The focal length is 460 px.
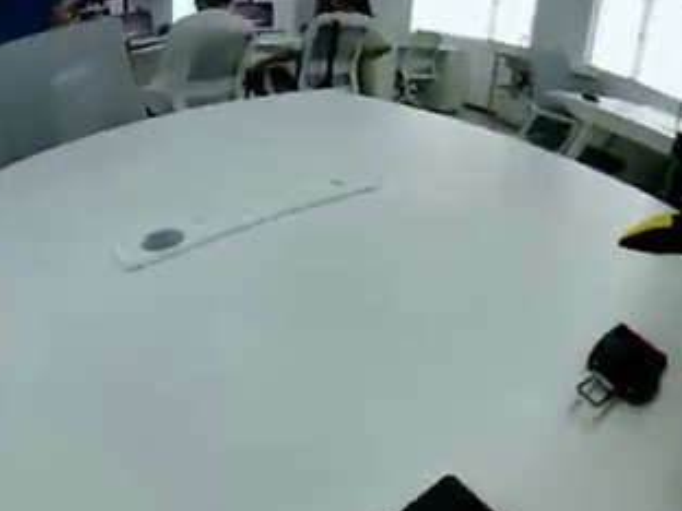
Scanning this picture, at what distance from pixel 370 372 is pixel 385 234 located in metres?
0.187

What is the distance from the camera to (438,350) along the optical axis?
0.963ft

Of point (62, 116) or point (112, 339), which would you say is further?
point (62, 116)

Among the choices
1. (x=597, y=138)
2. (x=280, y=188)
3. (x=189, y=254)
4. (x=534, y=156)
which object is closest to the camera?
(x=189, y=254)

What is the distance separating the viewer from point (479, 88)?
183.44 inches

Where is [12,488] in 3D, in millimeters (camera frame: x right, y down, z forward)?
(-182, 112, 180)

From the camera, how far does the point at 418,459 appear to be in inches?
8.54

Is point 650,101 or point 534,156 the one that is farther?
point 650,101

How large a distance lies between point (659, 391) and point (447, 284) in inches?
7.32

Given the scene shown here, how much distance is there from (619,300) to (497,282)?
121 mm

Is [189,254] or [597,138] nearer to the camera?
[189,254]

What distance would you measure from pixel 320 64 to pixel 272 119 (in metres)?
1.992

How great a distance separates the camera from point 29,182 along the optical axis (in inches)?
23.71

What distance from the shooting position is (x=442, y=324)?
318 mm

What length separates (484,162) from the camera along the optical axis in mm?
680

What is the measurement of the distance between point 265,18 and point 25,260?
3.598 m

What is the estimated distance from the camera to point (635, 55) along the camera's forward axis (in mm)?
3378

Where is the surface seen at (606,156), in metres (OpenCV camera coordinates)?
(1.425, -0.610, 2.217)

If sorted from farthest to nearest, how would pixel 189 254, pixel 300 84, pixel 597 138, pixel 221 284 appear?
pixel 300 84
pixel 597 138
pixel 189 254
pixel 221 284

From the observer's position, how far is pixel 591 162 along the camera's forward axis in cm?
218.4

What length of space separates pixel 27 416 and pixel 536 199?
0.581m

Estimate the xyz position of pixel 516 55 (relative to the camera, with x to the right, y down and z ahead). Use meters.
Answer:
(1.734, -2.143, 4.246)

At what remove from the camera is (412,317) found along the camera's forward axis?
1.064 feet
